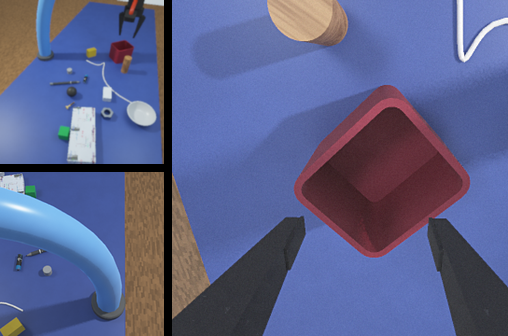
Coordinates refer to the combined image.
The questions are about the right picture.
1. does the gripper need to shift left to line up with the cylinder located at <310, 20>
Yep.
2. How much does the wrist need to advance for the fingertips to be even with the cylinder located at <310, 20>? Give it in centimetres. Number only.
4.8
